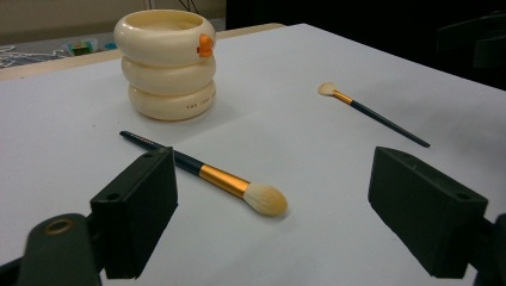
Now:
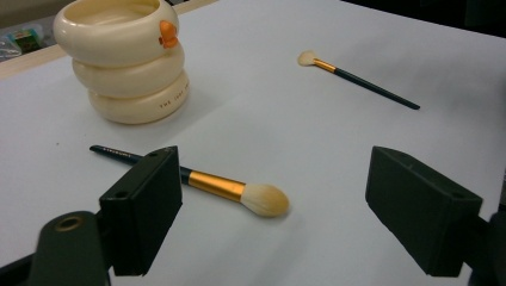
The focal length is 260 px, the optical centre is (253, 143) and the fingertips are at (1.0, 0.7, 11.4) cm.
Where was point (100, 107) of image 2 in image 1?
[136, 101]
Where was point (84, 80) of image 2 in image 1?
[128, 75]
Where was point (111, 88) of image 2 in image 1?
[149, 84]
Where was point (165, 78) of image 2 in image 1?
[195, 83]
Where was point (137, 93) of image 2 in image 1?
[169, 92]
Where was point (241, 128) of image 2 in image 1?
[256, 137]
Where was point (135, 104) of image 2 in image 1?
[166, 102]
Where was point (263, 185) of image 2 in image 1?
[265, 185]
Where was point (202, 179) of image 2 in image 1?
[212, 173]
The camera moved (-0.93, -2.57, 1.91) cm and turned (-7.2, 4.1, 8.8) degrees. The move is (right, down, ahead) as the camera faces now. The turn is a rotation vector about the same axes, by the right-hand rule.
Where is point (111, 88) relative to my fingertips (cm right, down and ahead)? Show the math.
In image 1: (149, 84)
Lens distortion: small
With the camera's turn undone = (149, 84) rotated by (7.2, -4.1, -8.8) degrees = (112, 65)
Disparity in y = 65 − 88 = -23 px
Pixels from centre = 65 − 143 = -78 px
Depth = (focal length × move down − pixels from centre × move ahead) / disparity = (260 × (-2.57) − (-78) × 1.91) / (-23) = (-668.2 − (-148.98)) / (-23) = -519.22 / (-23) = 22.6 cm
Right of the camera = (x − centre x) × depth / focal length = (111 − 253) × 22.6 / 260 = -12.3 cm
Down from the camera = (y − centre y) × depth / focal length = (88 − 143) × 22.6 / 260 = -4.8 cm
From the fingertips = (right, down, depth) − fingertips = (-12.3, -4.8, 22.6) − (1.0, 0.7, 11.4) = (-13.3, -5.5, 11.2) cm
Would the fingertips close on that exact spot? no
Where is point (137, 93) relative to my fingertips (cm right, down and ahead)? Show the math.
In image 1: (169, 92)
Lens distortion: small
With the camera's turn undone = (169, 92) rotated by (7.2, -4.1, -8.8) degrees = (135, 71)
Disparity in y = 71 − 93 = -22 px
Pixels from centre = 71 − 143 = -72 px
Depth = (focal length × move down − pixels from centre × move ahead) / disparity = (260 × (-2.57) − (-72) × 1.91) / (-22) = (-668.2 − (-137.52)) / (-22) = -530.68 / (-22) = 24.1 cm
Right of the camera = (x − centre x) × depth / focal length = (137 − 253) × 24.1 / 260 = -10.8 cm
Down from the camera = (y − centre y) × depth / focal length = (93 − 143) × 24.1 / 260 = -4.6 cm
From the fingertips = (right, down, depth) − fingertips = (-10.8, -4.6, 24.1) − (1.0, 0.7, 11.4) = (-11.8, -5.3, 12.7) cm
Would the fingertips close on that exact spot? no
